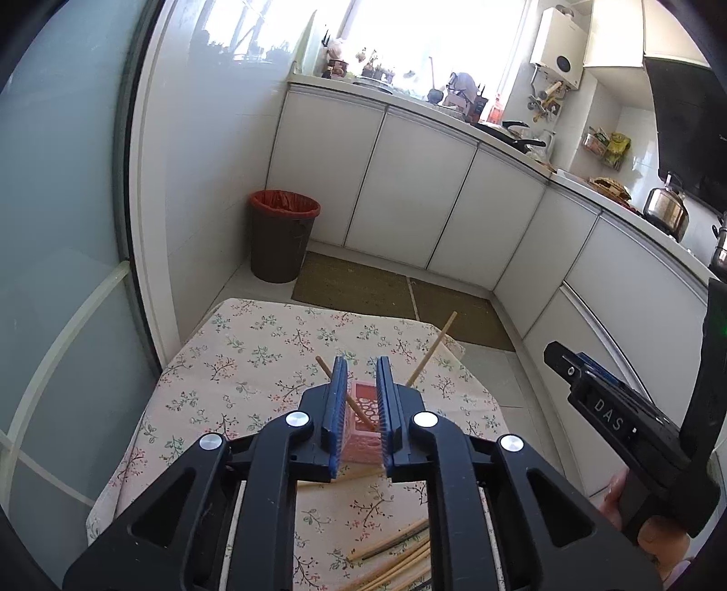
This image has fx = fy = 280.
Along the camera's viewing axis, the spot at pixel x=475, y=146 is 38 in out.
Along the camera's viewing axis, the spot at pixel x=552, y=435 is 30 in out.
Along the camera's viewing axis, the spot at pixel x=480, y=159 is 39 in out.
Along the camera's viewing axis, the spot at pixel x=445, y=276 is 53 in out.
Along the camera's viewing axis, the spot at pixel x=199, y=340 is 16 in out.
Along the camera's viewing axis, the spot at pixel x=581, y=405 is 4 in out.
